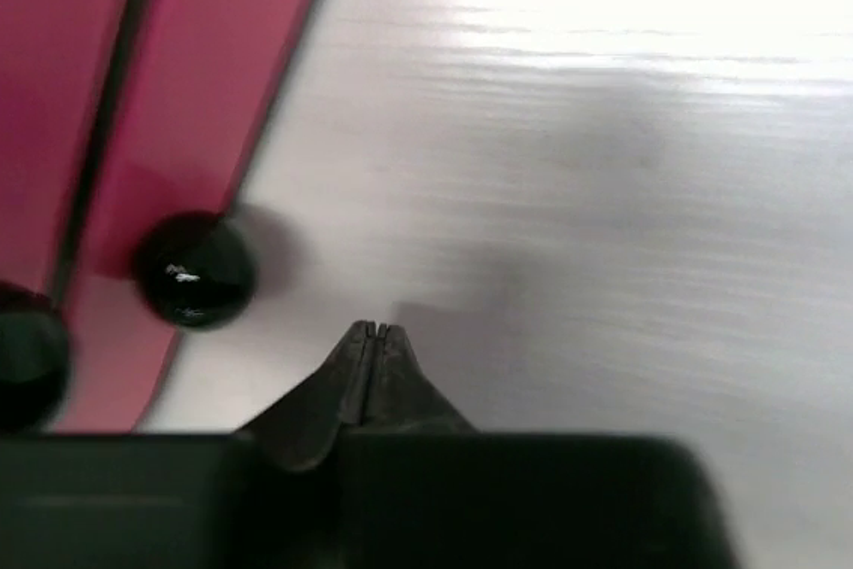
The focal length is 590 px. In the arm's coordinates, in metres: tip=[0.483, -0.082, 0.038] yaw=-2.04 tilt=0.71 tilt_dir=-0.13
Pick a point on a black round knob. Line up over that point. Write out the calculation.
Black round knob: pixel (194, 273)
Where the gripper would land: (400, 314)
Error right in the image ≈ -0.042 m
Error up in the image ≈ 0.018 m
Image right, in the arm's axes = (cos(yaw), sin(yaw)) = (cos(-2.04), sin(-2.04)) = (-0.452, -0.892)
Image up, in the arm's axes = (-sin(yaw), cos(yaw)) = (0.892, -0.452)
Move = error right * image right + error up * image up = -0.042 * (-0.452, -0.892) + 0.018 * (0.892, -0.452) = (0.035, 0.029) m
Target = tip + move = (0.483, -0.082) + (0.035, 0.029) = (0.518, -0.053) m
Length of the move = sqrt(0.035^2 + 0.029^2) = 0.045 m
Lined up before moving (within 0.02 m)? 0.045 >= 0.02, so no
